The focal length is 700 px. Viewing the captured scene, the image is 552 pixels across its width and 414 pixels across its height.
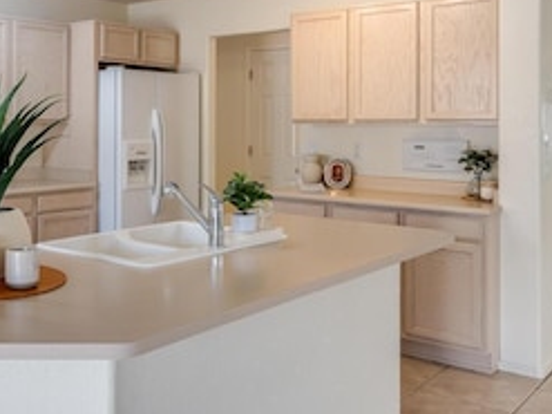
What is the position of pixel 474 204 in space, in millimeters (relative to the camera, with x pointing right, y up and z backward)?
(1057, 37, -4203)

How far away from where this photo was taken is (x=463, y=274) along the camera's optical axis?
415cm

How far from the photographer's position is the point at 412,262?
432 cm

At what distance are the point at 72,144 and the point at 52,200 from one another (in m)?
0.60

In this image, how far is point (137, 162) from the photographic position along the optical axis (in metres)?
4.97

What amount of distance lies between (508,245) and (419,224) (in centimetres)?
45

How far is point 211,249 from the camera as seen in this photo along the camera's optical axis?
2.43 metres

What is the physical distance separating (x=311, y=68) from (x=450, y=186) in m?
1.13

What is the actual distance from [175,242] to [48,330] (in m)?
1.36

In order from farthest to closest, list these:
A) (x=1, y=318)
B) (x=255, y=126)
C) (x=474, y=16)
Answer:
(x=255, y=126) > (x=474, y=16) > (x=1, y=318)

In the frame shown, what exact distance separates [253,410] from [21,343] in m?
1.02

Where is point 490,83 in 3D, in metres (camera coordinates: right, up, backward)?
(1.14, 0.70, -4.10)

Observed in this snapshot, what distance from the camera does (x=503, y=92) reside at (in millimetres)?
4039

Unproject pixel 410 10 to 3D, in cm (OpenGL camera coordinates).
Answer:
(77, 118, -429)

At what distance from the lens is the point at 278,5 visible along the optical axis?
4994 millimetres

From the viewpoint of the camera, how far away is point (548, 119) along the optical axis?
4120 millimetres

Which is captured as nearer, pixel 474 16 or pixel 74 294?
pixel 74 294

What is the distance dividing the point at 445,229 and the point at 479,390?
2.70ft

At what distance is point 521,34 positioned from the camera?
3933mm

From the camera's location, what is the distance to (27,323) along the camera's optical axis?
1.51 m

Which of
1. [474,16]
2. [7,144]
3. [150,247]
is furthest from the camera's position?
[474,16]

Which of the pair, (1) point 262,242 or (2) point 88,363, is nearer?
(2) point 88,363

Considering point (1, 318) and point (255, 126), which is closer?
point (1, 318)
